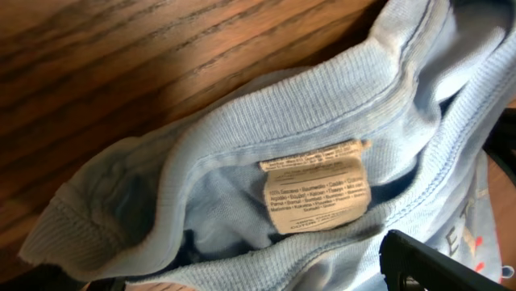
(1) What lateral offset separates the cloth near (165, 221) from the gripper's fingertips? A rough figure will do. Reply in plain English.
Solution: With respect to the gripper tips, the lateral displacement of the cloth is 0.03 metres left.
(2) Report the depth value at the cloth. A rough figure will do. Reply in plain English.
Solution: From the look of it, the cloth is 0.08 metres from the camera.
